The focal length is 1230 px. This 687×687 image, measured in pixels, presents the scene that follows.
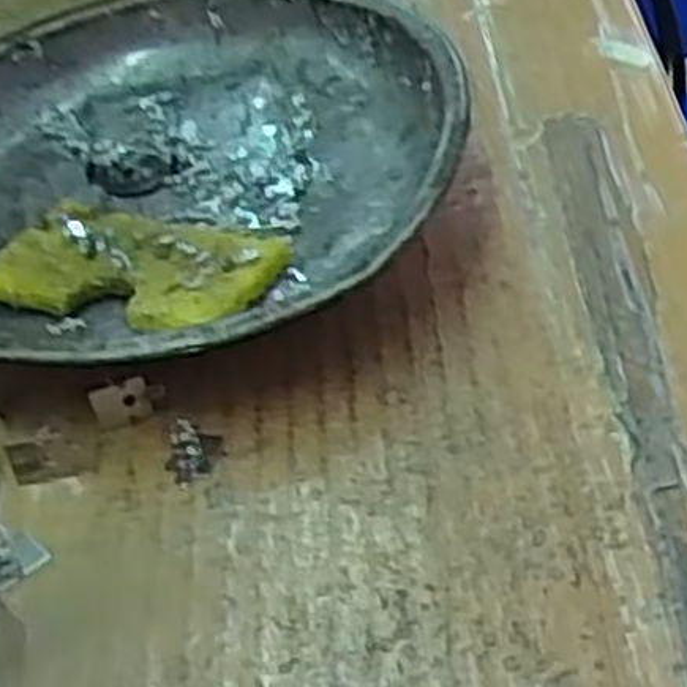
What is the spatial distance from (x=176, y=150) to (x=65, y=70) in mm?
45

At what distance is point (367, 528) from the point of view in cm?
23.1

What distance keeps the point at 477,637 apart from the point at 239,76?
18.3 cm

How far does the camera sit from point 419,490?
0.24 metres

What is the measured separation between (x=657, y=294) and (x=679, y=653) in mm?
93

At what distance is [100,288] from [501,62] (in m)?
0.13

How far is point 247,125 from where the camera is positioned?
324mm

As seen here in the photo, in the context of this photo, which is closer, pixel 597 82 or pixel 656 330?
pixel 656 330

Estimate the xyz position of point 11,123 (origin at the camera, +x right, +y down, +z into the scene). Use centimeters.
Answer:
(-8.5, -5.6, 33.8)

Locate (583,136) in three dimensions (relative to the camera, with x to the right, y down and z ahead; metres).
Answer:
(0.061, -0.052, 0.315)

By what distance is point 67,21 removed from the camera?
0.34 metres

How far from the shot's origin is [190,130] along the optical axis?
0.33 m

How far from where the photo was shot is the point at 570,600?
213 millimetres

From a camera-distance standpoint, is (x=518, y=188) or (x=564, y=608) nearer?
(x=564, y=608)

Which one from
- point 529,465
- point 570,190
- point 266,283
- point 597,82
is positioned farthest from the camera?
point 597,82

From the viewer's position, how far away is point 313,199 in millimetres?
299

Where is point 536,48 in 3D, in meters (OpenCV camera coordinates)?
(0.054, -0.082, 0.349)

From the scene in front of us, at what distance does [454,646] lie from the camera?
0.684 feet

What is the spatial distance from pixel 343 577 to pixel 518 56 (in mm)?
181

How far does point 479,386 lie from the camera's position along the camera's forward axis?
25.5cm

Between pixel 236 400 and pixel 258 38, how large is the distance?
12.3 centimetres

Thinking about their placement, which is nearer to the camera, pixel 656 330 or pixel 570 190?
pixel 656 330

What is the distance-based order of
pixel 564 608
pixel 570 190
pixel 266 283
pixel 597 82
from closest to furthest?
pixel 564 608 < pixel 266 283 < pixel 570 190 < pixel 597 82
